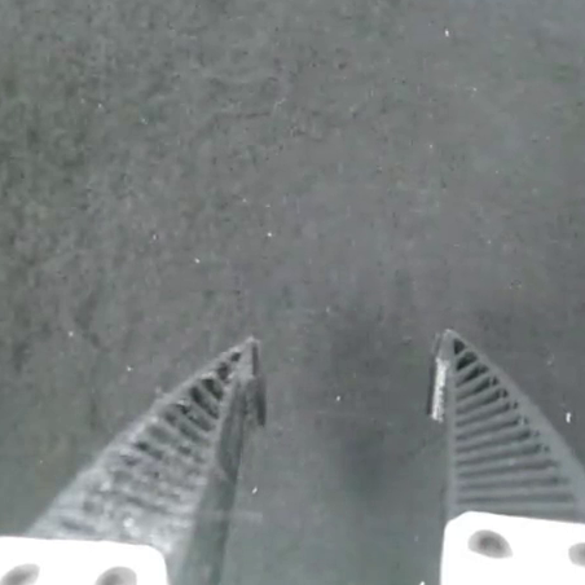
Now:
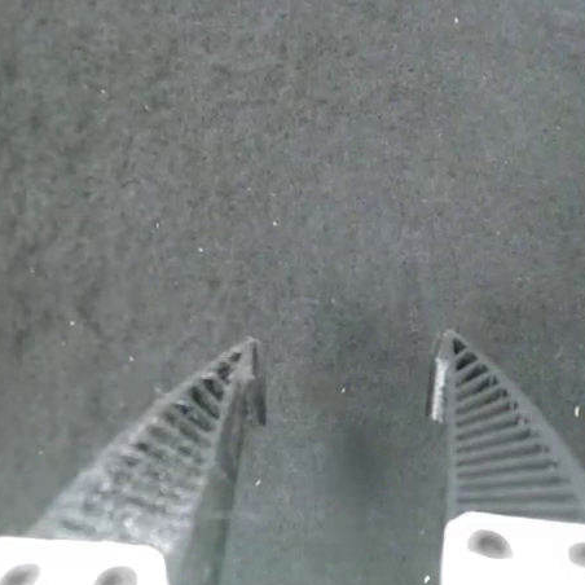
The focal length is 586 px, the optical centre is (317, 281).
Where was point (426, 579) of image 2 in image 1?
[421, 584]
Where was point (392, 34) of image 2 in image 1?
[384, 47]
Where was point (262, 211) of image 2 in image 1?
[257, 222]
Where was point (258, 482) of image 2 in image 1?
[254, 489]
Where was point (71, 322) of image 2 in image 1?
[70, 333]
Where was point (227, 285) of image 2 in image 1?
[223, 295]
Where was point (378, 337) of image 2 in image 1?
[372, 345]
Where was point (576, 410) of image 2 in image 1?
[568, 416]
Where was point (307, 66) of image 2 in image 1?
[301, 79]
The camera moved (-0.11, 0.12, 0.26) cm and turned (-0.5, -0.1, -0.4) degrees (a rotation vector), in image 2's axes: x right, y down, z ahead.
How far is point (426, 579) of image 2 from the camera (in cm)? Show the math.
Same point in image 1: (421, 584)
Lens distortion: small
Without the rotation = (421, 584) rotated by (0.5, 0.1, 0.4) degrees = (419, 578)
Disparity in x = 419 − 426 = -7 px, too small to triangulate
Estimated depth ≈ 14.4 cm
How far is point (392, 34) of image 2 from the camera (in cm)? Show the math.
Same point in image 1: (384, 47)
Lens distortion: small
Without the rotation = (384, 47) rotated by (0.5, 0.1, 0.4) degrees = (387, 41)
Disparity in y = 41 − 34 = 7 px, too small to triangulate
Estimated depth ≈ 17.6 cm
